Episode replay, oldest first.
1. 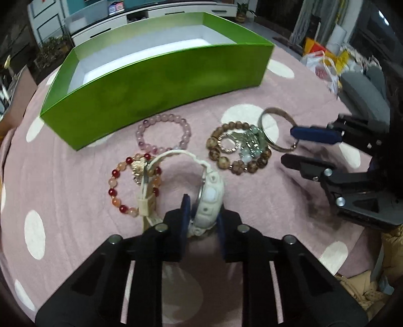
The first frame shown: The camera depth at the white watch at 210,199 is 9.5 centimeters.
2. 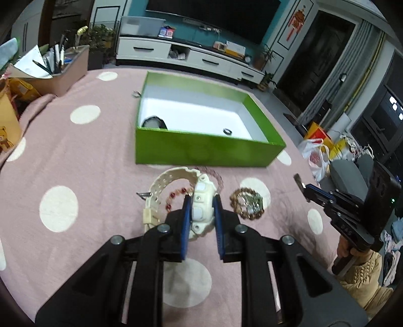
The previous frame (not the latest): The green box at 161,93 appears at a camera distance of 14.7 centimeters.
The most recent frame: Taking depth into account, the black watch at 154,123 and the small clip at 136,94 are 15.1 centimeters apart.
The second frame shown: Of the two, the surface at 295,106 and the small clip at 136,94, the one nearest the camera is the small clip at 136,94.
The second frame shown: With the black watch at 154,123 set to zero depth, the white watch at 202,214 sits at -17.0 centimeters.
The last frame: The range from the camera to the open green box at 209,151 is 24.1 centimeters.
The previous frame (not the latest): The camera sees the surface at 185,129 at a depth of 16.0 centimeters.
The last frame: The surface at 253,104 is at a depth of 37.8 centimeters.
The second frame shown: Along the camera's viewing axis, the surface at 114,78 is 36.8 centimeters out.
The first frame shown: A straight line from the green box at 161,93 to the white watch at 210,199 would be 11.7 centimeters long.
